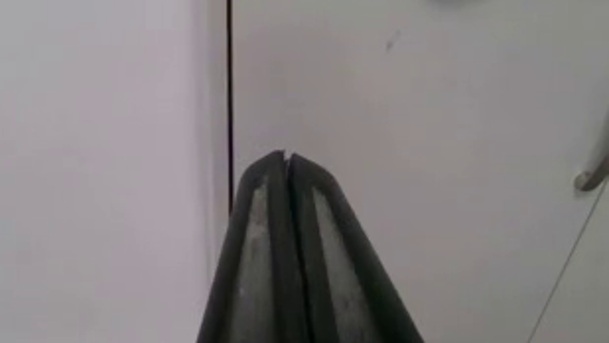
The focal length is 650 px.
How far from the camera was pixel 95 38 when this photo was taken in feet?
1.960

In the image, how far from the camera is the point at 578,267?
0.491 m

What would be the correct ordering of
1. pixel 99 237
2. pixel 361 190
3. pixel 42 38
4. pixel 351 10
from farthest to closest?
pixel 99 237, pixel 42 38, pixel 361 190, pixel 351 10

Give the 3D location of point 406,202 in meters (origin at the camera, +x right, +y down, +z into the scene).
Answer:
(0.063, 0.020, 0.421)

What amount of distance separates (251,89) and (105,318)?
0.593m

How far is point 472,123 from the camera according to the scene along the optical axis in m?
0.392

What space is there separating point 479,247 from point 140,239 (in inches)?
17.02

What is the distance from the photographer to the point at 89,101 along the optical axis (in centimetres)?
63.4

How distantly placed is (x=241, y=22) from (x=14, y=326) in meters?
0.665

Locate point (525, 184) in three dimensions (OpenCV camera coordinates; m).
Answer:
(0.140, 0.009, 0.433)

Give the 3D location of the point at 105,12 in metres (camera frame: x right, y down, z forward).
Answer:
(-0.187, -0.147, 0.586)

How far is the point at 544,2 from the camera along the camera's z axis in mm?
354

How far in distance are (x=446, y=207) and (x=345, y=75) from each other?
129mm

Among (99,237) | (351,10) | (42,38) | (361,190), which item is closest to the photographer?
(351,10)

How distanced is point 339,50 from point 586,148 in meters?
0.184

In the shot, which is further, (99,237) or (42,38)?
(99,237)

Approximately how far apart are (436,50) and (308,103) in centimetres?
7.3

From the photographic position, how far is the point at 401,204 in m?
0.421

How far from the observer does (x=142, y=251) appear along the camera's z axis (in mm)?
764

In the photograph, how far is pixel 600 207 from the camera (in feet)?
1.499

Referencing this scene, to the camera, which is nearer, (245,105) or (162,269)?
(245,105)

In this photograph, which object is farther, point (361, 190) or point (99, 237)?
point (99, 237)

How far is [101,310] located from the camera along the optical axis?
818 millimetres
